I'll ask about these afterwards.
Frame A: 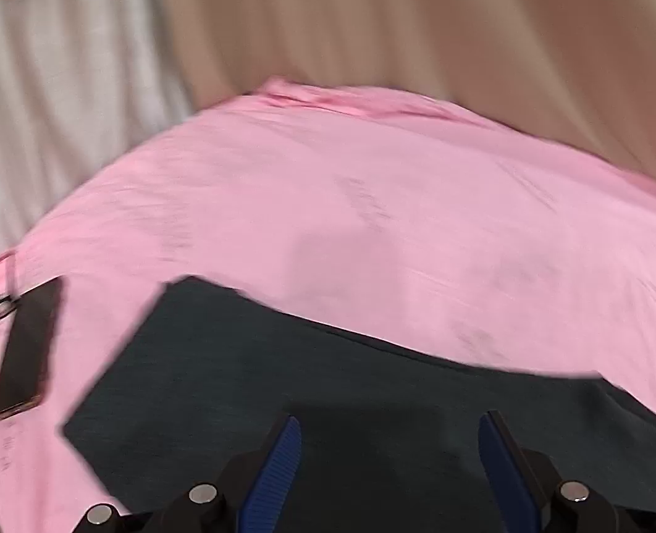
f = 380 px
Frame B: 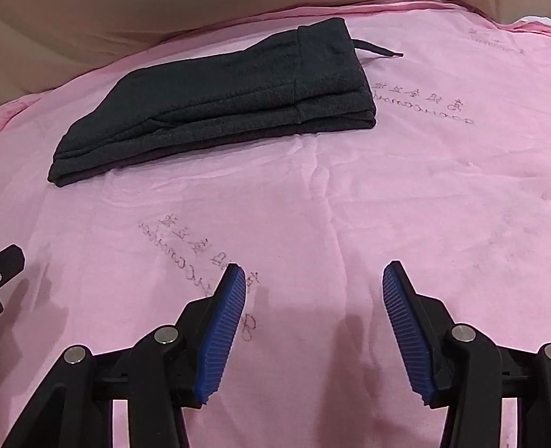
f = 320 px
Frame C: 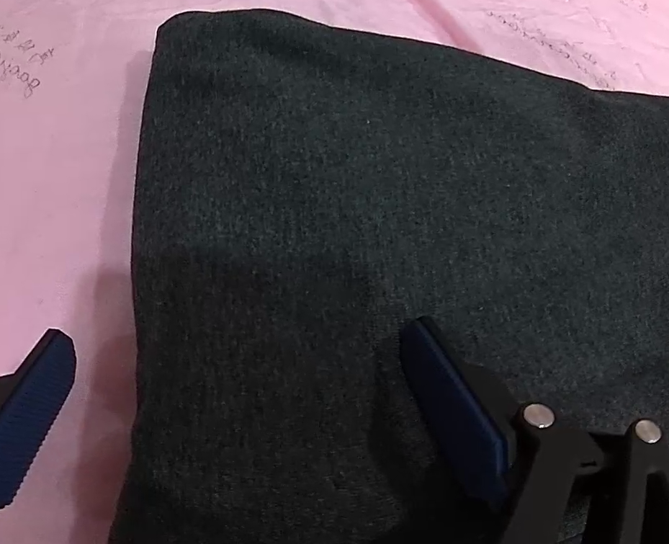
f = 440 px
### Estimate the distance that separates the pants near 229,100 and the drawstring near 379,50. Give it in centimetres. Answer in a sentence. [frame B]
My estimate is 18.2 cm.

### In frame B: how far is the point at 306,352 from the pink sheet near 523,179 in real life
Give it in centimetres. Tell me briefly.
About 17.1 cm, straight-line.

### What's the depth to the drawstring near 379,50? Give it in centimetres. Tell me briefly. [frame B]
Roughly 29.7 cm.

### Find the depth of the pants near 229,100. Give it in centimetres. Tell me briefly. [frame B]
23.3 cm or so.

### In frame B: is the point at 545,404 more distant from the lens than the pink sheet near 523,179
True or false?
false

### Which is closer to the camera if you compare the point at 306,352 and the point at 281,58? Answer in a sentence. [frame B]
That's the point at 306,352.

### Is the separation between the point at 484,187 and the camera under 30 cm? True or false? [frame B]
true

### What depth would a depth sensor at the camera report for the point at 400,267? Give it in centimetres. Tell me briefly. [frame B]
Estimated at 11.2 cm.

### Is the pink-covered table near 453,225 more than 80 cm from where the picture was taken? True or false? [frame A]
false

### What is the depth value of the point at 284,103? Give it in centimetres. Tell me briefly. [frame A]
Estimated at 62.6 cm.

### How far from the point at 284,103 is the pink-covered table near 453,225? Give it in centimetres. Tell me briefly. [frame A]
approx 41.6 cm

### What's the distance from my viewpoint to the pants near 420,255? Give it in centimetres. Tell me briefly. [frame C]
Around 12.4 cm.

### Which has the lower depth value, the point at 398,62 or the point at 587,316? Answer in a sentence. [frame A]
The point at 587,316 sits closer.

